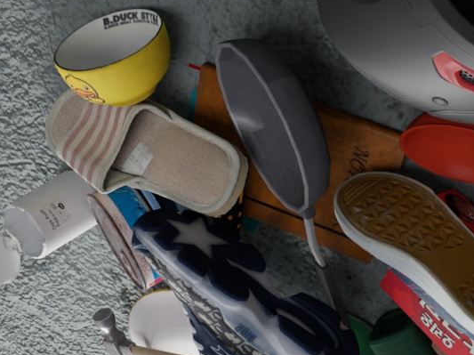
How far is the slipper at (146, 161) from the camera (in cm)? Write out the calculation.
Edge pixels: (45, 129), (247, 172)
True size across the view ≈ 22.0 cm
Size in pixels = √((247 - 45)² + (172 - 129)²) = 207 px
Focal length ≈ 820 px
Depth = focal length · true size / size in pixels = 820 · 22.0 / 207 = 87.1 cm
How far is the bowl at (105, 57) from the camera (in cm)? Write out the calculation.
Edge pixels: (53, 57), (170, 57)
True size across the view ≈ 12.1 cm
Size in pixels = 170 - 53 = 117 px
Depth = focal length · true size / size in pixels = 820 · 12.1 / 117 = 84.8 cm
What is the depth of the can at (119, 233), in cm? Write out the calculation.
Edge pixels: (113, 192), (152, 288)
True size across the view ≈ 12.1 cm
Size in pixels = √((152 - 113)² + (288 - 192)²) = 104 px
Depth = focal length · true size / size in pixels = 820 · 12.1 / 104 = 95.4 cm
